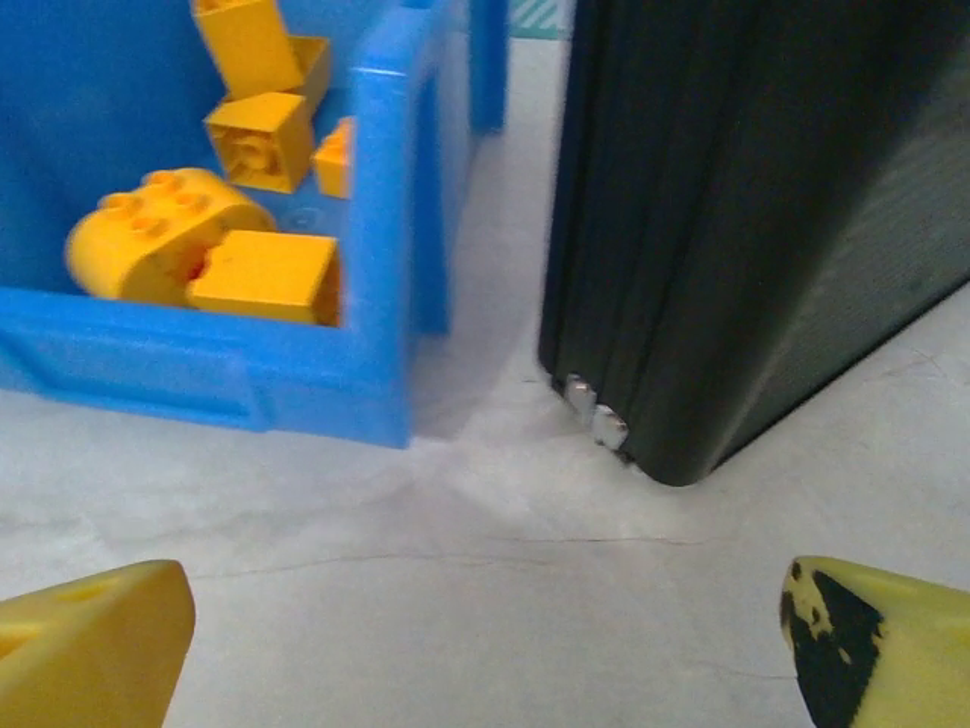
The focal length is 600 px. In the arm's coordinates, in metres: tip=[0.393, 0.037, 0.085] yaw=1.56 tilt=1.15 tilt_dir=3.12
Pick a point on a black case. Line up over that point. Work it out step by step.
Black case: pixel (758, 228)
Where the gripper would land: (482, 690)
Gap right in the image: about 0.044 m
Gap up in the image: about 0.046 m
Image right, in the arm's axes = (cos(yaw), sin(yaw)) = (cos(1.56), sin(1.56)) = (0.011, 1.000)
Image up, in the arm's axes = (-sin(yaw), cos(yaw)) = (-1.000, 0.011)
Move = gap right * image right + gap up * image up = 0.044 * (0.011, 1.000) + 0.046 * (-1.000, 0.011) = (-0.046, 0.045) m
Goal = tip + move = (0.393, 0.037) + (-0.046, 0.045) = (0.347, 0.082) m
Length of the move = sqrt((-0.046)^2 + 0.045^2) = 0.064 m
Lined up before the move (within 0.02 m)? 0.064 >= 0.02, so no
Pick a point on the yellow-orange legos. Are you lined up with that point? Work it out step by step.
Yellow-orange legos: pixel (197, 251)
Where the gripper would land: (482, 690)
Gap right in the image: about -0.095 m
Gap up in the image: about 0.125 m
Image right, in the arm's axes = (cos(yaw), sin(yaw)) = (cos(1.56), sin(1.56)) = (0.011, 1.000)
Image up, in the arm's axes = (-sin(yaw), cos(yaw)) = (-1.000, 0.011)
Move = gap right * image right + gap up * image up = -0.095 * (0.011, 1.000) + 0.125 * (-1.000, 0.011) = (-0.126, -0.094) m
Goal = tip + move = (0.393, 0.037) + (-0.126, -0.094) = (0.267, -0.057) m
Length of the move = sqrt((-0.126)^2 + (-0.094)^2) = 0.157 m
Lined up (within 0.02 m)? 0.157 >= 0.02, so no
